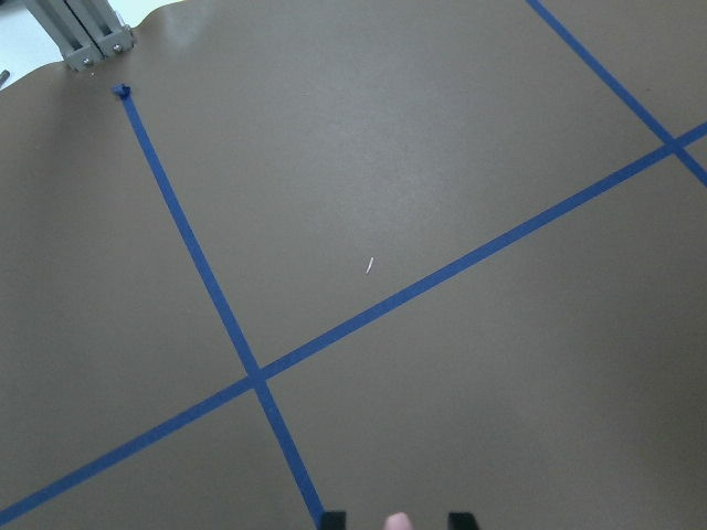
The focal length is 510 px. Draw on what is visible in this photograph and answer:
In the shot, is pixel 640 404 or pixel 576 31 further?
pixel 576 31

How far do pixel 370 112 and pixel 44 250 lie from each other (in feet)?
1.04

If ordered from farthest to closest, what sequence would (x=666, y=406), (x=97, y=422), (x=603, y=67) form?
(x=603, y=67) → (x=97, y=422) → (x=666, y=406)

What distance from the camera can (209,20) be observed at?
21.19 inches

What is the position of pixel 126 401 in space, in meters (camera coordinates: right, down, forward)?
(-0.176, 0.107, 0.394)

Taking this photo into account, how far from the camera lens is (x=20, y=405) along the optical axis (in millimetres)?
401

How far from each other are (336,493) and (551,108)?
365 mm

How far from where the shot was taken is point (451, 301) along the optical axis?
39.7 centimetres

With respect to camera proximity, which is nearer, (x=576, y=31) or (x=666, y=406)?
(x=666, y=406)

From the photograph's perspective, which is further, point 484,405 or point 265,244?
point 265,244

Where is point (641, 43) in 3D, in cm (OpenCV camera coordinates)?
(26.5, -20.4, 47.1)

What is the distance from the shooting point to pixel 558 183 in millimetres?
426

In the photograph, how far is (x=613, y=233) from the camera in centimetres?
40.5

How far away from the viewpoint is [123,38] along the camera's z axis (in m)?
0.52

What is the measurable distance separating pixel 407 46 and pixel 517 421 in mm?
357

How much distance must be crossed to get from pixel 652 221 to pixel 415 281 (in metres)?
0.19

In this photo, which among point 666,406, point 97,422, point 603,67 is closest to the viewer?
point 666,406

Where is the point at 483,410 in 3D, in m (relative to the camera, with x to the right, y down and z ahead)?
(0.092, 0.105, 0.365)

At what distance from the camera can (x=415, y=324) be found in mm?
394

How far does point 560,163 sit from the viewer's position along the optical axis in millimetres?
433

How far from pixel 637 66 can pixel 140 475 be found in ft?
1.76

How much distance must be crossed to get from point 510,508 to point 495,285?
0.517 ft

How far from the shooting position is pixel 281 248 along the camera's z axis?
43.0 centimetres
